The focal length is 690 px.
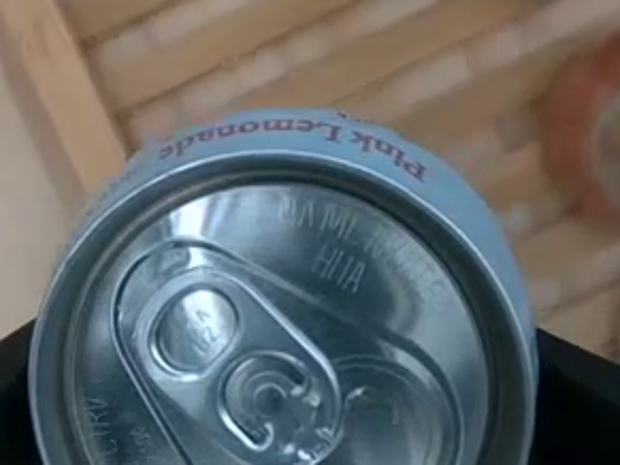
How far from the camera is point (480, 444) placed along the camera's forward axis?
83 millimetres

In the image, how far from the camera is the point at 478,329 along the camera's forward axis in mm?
82

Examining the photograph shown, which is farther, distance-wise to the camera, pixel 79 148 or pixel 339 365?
pixel 79 148

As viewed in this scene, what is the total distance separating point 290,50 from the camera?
0.232 m

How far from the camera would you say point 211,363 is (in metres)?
0.080

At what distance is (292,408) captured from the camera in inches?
3.18

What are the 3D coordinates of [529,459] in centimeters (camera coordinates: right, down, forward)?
(2.7, 2.8, 9.2)

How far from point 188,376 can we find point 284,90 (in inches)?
6.45

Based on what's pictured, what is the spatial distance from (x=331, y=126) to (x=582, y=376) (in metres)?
0.041

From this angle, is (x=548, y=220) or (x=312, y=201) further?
(x=548, y=220)

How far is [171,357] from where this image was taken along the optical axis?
7.9 cm

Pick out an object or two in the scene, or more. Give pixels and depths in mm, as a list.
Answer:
- silver-topped can (284, 376): 80 mm

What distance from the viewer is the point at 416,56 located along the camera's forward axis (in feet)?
0.770

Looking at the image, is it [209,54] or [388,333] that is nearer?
[388,333]

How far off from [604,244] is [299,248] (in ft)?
0.618

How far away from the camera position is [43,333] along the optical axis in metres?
0.078

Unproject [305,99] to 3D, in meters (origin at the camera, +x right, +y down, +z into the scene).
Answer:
(-0.002, -0.044, 0.231)

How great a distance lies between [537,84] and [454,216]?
0.173 m
